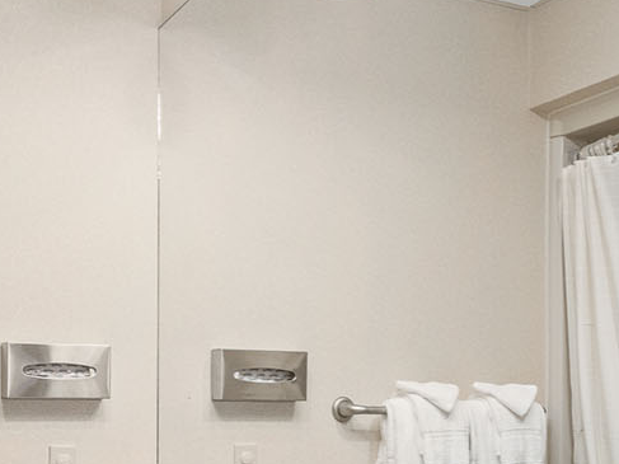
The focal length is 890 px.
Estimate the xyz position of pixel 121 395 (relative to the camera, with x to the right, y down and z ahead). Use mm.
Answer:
(-456, 398, 2114)

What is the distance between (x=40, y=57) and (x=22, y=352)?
715 mm

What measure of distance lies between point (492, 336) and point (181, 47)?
3.90 feet

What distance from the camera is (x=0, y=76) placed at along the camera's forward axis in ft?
6.78

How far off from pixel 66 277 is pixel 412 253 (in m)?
0.90

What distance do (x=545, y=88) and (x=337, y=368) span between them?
625 millimetres

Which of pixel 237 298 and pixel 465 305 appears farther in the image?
pixel 237 298

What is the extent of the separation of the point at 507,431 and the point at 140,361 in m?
1.04

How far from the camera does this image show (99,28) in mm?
2241

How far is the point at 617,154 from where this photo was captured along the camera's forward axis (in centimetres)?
129

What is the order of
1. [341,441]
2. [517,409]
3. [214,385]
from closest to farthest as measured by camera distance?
[517,409] → [341,441] → [214,385]

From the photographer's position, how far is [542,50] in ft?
4.55

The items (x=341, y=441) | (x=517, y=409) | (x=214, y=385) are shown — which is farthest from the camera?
(x=214, y=385)

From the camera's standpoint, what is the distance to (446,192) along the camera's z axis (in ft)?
5.03

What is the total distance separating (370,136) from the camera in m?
1.73

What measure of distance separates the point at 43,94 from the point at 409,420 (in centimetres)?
118

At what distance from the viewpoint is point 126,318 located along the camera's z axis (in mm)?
2152

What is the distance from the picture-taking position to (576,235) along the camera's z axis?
52.1 inches

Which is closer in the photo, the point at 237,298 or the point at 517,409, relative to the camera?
the point at 517,409

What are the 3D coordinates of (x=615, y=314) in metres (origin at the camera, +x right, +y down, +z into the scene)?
(0.38, 0.11, 1.26)

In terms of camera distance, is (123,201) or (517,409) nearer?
(517,409)

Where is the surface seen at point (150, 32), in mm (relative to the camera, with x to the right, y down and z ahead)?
(-413, -504, 2327)

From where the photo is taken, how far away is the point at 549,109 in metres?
1.38
